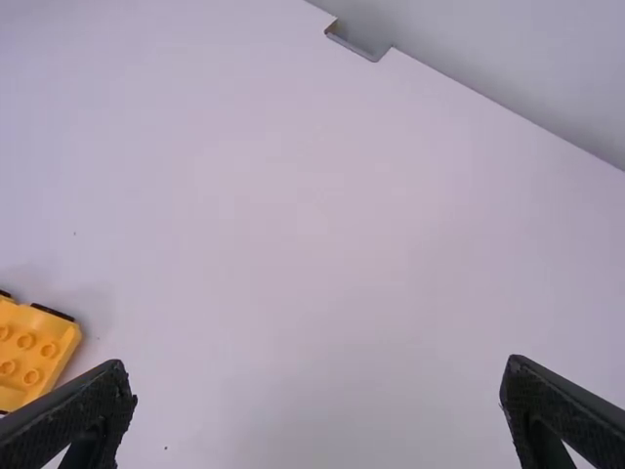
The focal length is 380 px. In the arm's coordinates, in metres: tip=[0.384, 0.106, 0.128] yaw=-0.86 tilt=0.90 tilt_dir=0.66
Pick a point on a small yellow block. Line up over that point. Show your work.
Small yellow block: at (40, 339)
Where the gripper would land: (300, 405)
Gap right in the image ≈ -0.159 m
Gap up in the image ≈ 0.036 m
Image right, in the arm's axes = (cos(yaw), sin(yaw)) = (cos(-0.86), sin(-0.86)) = (0.652, -0.758)
Image up, in the arm's axes = (-sin(yaw), cos(yaw)) = (0.758, 0.652)
Move = gap right × image right + gap up × image up = -0.159 × (0.652, -0.758) + 0.036 × (0.758, 0.652) = (-0.076, 0.144) m
New position = tip + move = (0.384, 0.106) + (-0.076, 0.144) = (0.308, 0.250) m
Length of the move = √((-0.076)² + 0.144²) = 0.163 m
Lined up before the move (within 0.02 m)? 0.163 ≥ 0.02, so no
